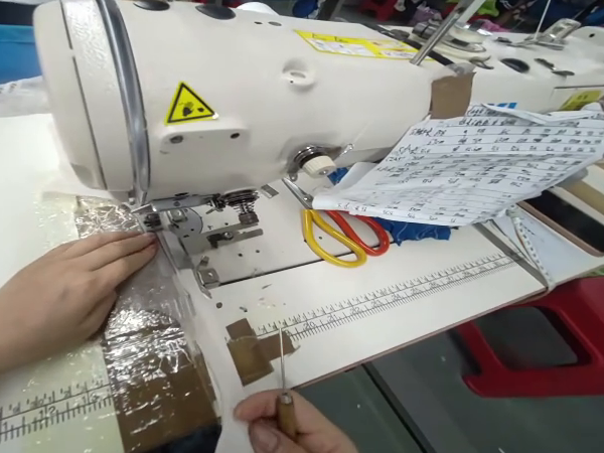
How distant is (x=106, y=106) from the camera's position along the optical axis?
0.304 feet

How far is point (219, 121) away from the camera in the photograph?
0.388ft

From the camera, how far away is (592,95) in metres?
0.26

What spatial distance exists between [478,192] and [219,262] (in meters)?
0.24

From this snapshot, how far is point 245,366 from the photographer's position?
0.870 ft

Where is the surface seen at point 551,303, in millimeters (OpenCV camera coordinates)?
(595, 237, 1008)

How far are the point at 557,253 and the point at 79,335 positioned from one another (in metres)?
0.53

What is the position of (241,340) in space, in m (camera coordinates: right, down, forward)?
(-0.052, 0.122, 0.275)

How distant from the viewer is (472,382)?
1217 mm

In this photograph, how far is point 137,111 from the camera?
0.10 metres

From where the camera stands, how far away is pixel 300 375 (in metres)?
0.28

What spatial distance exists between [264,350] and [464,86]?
0.28 m

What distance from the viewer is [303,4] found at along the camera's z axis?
1.47 m

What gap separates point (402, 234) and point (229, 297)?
0.737 ft

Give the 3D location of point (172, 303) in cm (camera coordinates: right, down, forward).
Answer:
(-10.8, 8.5, 26.1)

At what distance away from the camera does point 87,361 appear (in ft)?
0.74

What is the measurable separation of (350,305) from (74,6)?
1.121 feet
